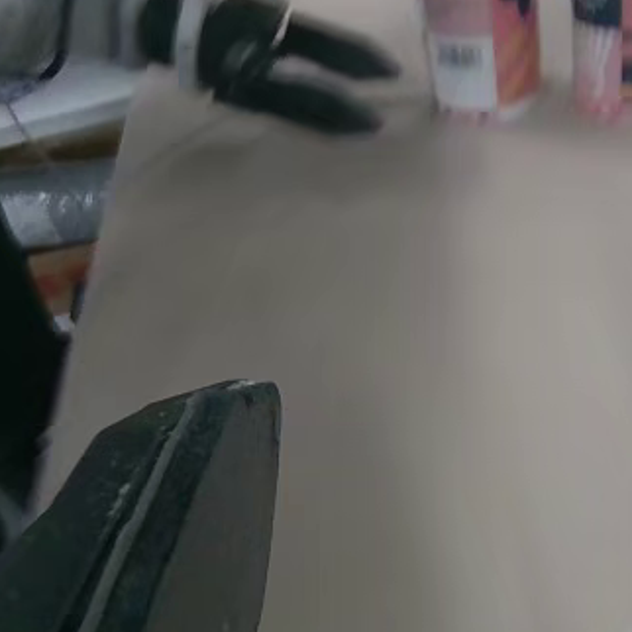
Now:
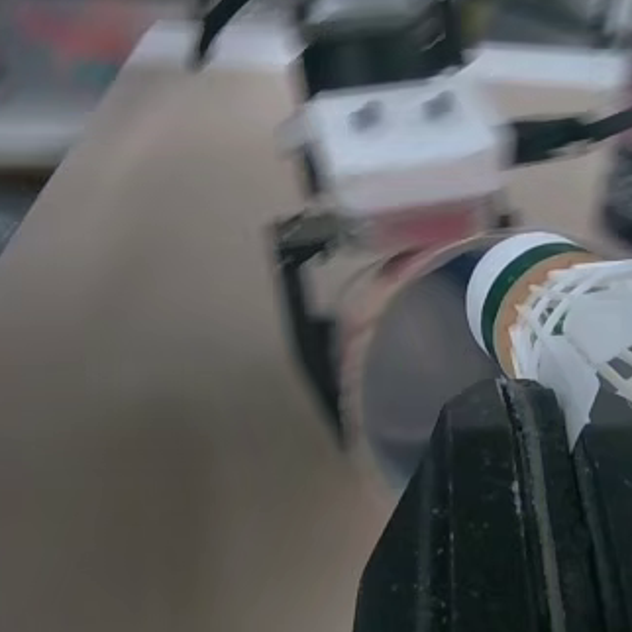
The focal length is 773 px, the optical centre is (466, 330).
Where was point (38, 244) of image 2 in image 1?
[136, 151]
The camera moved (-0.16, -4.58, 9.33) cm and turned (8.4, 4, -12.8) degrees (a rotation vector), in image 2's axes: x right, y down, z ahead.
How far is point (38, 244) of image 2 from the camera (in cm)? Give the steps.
Match in image 1: (136, 151)
Lens distortion: small
Corrected for the turn = (136, 151) rotated by (-8.4, -4, 12.8) degrees = (118, 189)
Parallax in x = 118 − 38 = 80 px
Pixels from centre = 118 − 466 = -348 px
Depth = (focal length × move right − pixels from centre × move ahead) ÷ parallax = (773 × (-0.16) − (-348) × 9.33) ÷ 80 = (-123.68 − (-3246.84)) ÷ 80 = 3123.16 ÷ 80 = 39.0 cm
